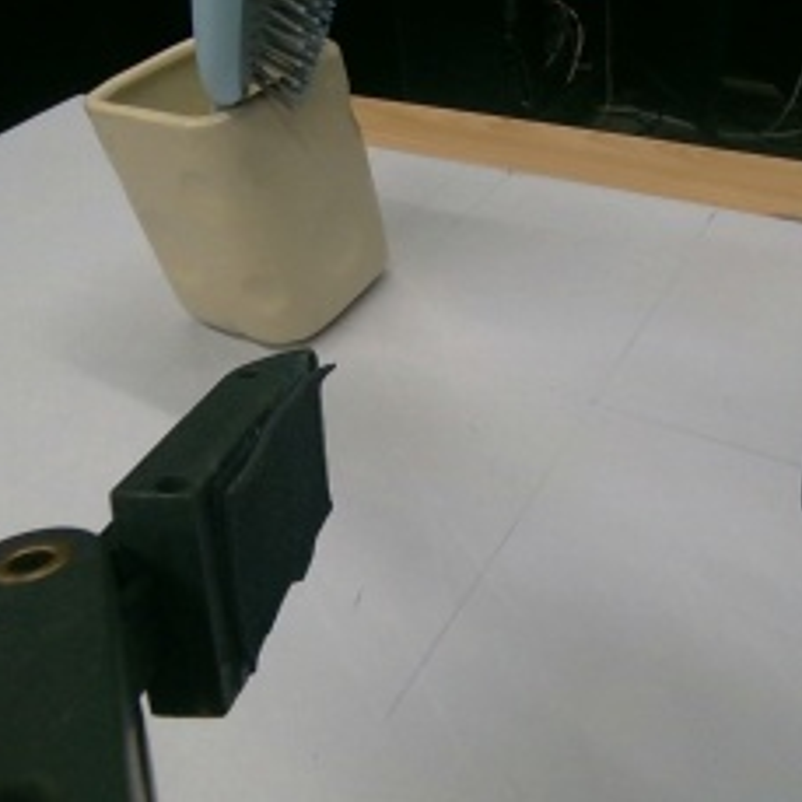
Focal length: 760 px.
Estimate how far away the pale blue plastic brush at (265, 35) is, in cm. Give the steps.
Real size ≈ 4.0 cm
Endpoints: (194, 35), (323, 35)
Apparent size = 323 − 194 = 129 px
Depth = focal length × real size / apparent size = 760 × 4.0 / 129 = 23.6 cm
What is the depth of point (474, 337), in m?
0.328
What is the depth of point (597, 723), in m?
0.204
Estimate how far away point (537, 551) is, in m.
0.246
